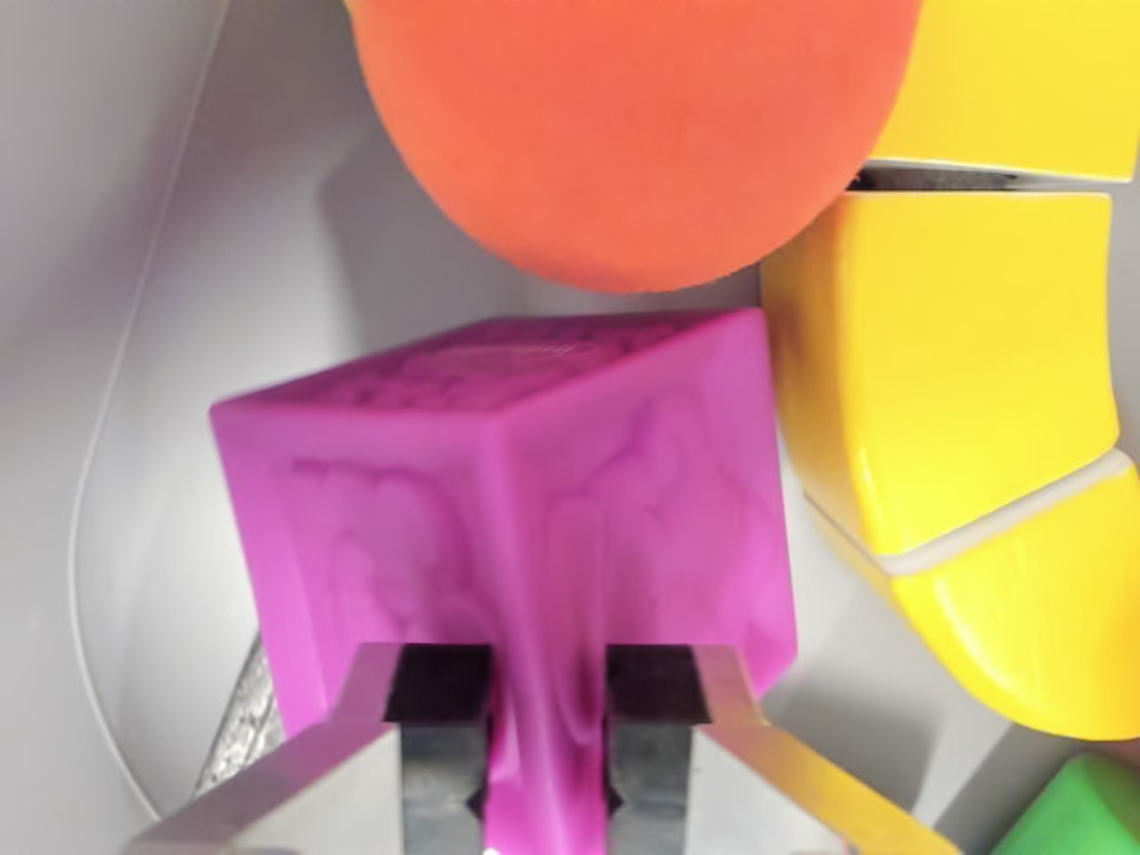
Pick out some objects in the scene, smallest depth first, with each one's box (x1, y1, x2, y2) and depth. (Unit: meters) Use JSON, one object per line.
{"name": "orange ball", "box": [353, 0, 921, 292], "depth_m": 0.083}
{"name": "yellow block", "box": [873, 0, 1140, 180], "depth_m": 0.111}
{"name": "yellow block", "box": [762, 192, 1119, 556], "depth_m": 0.122}
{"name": "yellow block", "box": [816, 465, 1140, 741], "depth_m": 0.136}

